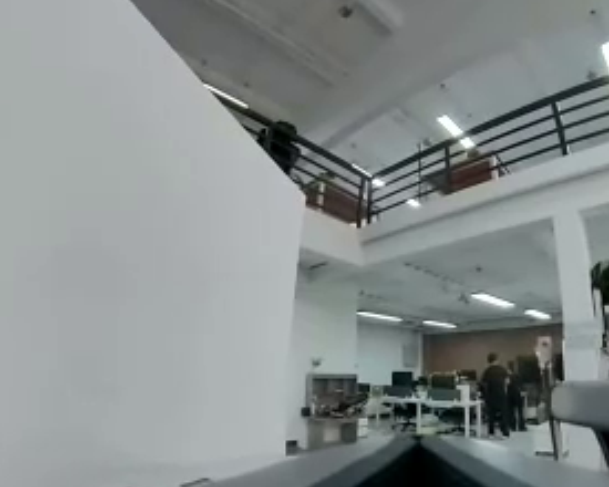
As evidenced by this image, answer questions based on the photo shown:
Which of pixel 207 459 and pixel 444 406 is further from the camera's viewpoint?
pixel 444 406

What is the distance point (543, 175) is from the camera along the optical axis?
7.418ft

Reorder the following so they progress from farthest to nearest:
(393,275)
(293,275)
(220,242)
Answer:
(393,275)
(293,275)
(220,242)

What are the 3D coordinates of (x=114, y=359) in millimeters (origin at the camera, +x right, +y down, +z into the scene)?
(-699, 389, 1166)

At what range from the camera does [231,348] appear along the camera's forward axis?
4.646ft

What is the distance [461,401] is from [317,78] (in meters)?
6.47

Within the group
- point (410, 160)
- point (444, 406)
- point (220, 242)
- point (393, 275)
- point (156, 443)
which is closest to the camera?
point (156, 443)

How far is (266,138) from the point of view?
378.9 cm

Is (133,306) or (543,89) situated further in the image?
(543,89)

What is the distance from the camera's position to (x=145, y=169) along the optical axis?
1.40 metres

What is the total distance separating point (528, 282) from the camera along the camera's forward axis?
173.54 inches

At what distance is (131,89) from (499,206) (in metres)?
2.74

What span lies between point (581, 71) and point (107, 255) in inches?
275.88

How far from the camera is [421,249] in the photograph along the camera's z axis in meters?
3.24

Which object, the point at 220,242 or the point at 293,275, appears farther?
the point at 293,275

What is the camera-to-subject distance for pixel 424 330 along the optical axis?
6.33m

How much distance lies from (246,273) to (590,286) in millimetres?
2283

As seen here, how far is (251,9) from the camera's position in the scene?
5031mm

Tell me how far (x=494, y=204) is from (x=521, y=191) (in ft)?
0.93

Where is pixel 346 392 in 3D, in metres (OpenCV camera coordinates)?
(0.536, 2.208, 4.668)

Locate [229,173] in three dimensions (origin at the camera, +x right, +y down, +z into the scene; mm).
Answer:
(-352, -321, 1615)

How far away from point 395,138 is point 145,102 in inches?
251.76

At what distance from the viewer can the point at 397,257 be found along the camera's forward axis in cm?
352.4
